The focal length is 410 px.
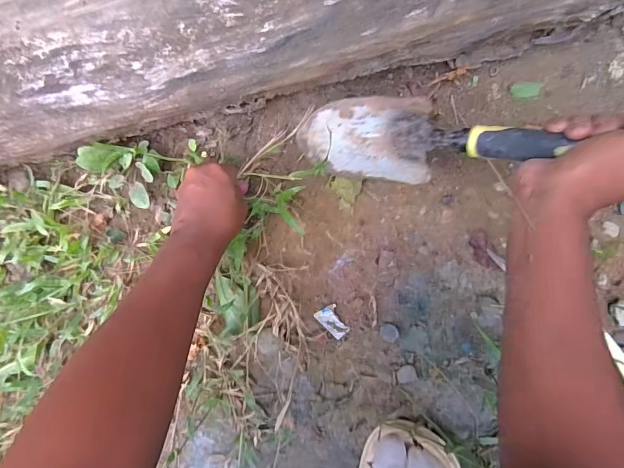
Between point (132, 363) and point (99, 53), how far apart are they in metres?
0.26

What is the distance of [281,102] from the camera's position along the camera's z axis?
456 millimetres

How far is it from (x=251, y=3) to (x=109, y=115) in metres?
0.17

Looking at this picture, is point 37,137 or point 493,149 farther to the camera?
point 37,137

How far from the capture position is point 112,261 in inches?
17.91

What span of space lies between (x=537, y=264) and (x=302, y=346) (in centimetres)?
25.0

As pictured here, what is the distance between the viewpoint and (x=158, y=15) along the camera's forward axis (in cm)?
32.0

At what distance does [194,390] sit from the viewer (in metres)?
0.45

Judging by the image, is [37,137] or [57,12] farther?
[37,137]

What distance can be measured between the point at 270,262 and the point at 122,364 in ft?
0.77

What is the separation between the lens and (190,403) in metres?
0.44

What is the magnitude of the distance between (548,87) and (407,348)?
327mm

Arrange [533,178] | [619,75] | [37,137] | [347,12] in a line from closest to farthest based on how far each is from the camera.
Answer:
[533,178] < [347,12] < [37,137] < [619,75]

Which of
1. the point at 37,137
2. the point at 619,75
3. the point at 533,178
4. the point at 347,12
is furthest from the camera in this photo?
the point at 619,75

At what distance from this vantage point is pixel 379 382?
44.2 cm

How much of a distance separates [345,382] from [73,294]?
1.057 ft

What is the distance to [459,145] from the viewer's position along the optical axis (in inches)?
13.81

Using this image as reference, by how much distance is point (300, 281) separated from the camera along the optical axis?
0.45m

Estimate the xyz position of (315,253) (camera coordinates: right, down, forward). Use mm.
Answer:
(4, 22, 451)

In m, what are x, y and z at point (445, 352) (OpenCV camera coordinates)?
(0.143, 0.126, 0.436)

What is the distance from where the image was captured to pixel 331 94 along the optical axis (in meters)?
0.46

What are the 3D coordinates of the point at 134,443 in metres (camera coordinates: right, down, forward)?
(-0.091, 0.108, 0.209)
